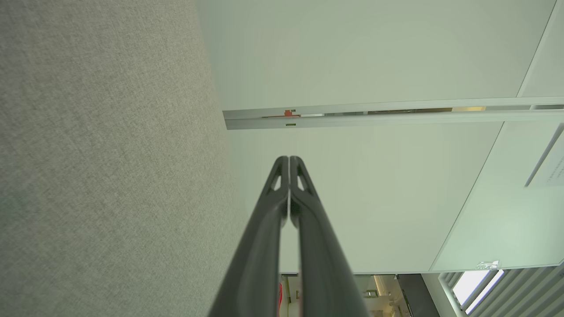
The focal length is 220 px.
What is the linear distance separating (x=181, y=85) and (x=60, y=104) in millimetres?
150

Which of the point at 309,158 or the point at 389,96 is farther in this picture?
the point at 309,158

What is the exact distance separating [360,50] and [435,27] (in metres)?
0.213

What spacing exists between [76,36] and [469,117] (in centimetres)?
96.2

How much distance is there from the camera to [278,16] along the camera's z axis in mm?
593

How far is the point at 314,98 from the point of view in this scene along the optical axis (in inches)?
28.02

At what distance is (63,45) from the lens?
0.423ft

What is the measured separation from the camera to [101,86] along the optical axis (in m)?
0.156

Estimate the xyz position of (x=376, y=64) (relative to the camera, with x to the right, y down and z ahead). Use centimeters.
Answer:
(28.3, -26.0, 64.7)

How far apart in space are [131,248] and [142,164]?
0.072 metres

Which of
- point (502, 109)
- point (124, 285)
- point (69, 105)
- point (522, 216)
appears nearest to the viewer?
point (69, 105)

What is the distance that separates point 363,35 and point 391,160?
0.458 meters

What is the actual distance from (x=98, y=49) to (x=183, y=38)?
5.69 inches

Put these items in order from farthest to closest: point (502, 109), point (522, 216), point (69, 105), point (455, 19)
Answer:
point (522, 216), point (502, 109), point (455, 19), point (69, 105)

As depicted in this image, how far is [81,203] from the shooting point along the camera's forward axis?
139 millimetres

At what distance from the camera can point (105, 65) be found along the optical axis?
6.29 inches

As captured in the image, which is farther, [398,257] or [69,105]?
[398,257]

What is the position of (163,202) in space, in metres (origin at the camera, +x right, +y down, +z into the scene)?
(-0.124, 0.055, 0.221)

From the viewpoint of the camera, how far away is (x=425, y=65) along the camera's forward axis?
0.642 meters

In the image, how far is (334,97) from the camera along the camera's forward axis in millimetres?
707

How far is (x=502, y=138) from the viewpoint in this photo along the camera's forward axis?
0.710 m

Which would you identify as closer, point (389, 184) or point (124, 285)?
point (124, 285)

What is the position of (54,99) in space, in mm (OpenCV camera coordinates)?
(-139, -31, 124)
